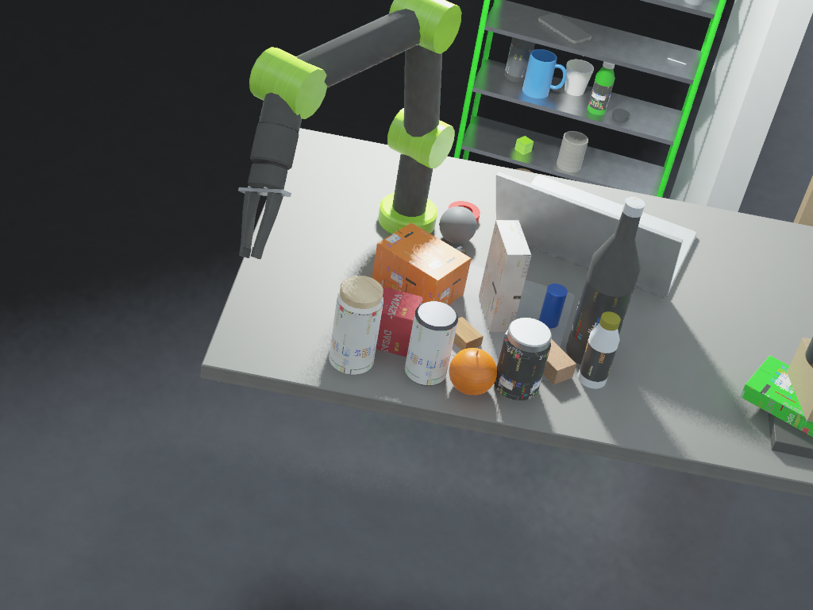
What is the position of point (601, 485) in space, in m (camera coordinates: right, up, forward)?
(0.442, -0.410, 2.857)

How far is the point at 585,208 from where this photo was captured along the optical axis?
2056mm

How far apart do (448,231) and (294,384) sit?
452mm

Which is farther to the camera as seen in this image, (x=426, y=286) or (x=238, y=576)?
(x=238, y=576)

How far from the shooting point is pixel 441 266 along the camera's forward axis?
205.4 cm

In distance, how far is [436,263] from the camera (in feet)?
6.75

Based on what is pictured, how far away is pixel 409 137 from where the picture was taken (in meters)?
2.12

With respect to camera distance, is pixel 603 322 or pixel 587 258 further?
pixel 587 258

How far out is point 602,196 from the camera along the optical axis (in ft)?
7.95

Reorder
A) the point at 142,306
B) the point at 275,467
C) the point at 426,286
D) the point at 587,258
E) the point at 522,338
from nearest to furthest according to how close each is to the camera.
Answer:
the point at 522,338 → the point at 426,286 → the point at 587,258 → the point at 275,467 → the point at 142,306

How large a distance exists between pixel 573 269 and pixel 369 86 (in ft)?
6.55

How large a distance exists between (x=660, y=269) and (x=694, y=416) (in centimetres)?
27.6

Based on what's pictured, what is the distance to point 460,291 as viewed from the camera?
83.27 inches

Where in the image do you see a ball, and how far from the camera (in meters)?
(457, 225), 2.195 meters

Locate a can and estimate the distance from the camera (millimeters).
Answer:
[431,343], 1888 millimeters

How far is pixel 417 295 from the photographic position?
1.99 metres

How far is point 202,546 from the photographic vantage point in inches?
101.21

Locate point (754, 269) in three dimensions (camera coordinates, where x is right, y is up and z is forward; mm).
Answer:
(638, 65, 2308)

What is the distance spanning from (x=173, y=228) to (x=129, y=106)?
2.030 feet
